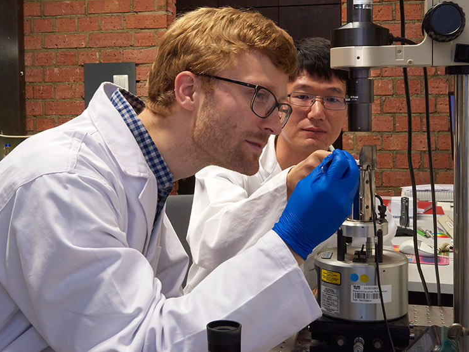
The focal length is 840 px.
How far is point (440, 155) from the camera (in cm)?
304.7
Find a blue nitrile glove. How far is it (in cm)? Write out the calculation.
Location: (320, 203)
Edges: (290, 248), (351, 155)
Apparent size = √((351 - 290)² + (248 - 155)²) = 111 px
True size ≈ 19.4 cm
Distance from the camera = focal length × true size / apparent size = 840 × 19.4 / 111 = 146.8 cm
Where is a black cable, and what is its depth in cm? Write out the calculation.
Location: (431, 178)
Edges: (425, 67), (440, 304)
Apparent size = √((440 - 425)² + (304 - 67)²) = 237 px
True size ≈ 42.3 cm
Distance from the camera = focal length × true size / apparent size = 840 × 42.3 / 237 = 149.9 cm
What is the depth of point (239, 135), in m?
1.604
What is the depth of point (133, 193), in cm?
151.9
